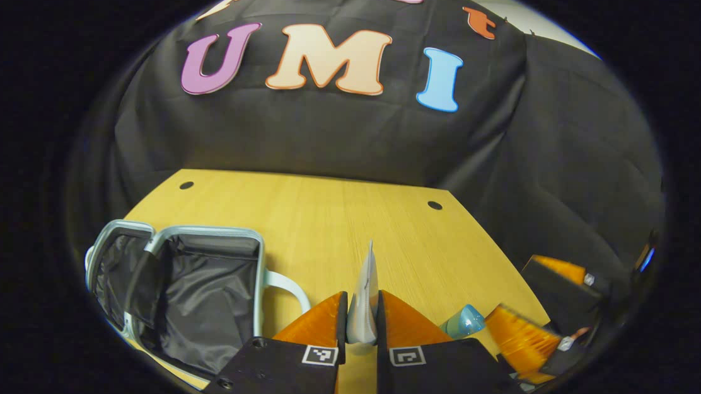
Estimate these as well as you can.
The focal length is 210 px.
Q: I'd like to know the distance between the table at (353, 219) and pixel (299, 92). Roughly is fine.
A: Approximately 17 inches.
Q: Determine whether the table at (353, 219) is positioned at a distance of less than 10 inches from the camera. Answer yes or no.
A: No
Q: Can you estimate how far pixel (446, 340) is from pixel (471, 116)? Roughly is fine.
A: About 30 inches apart.
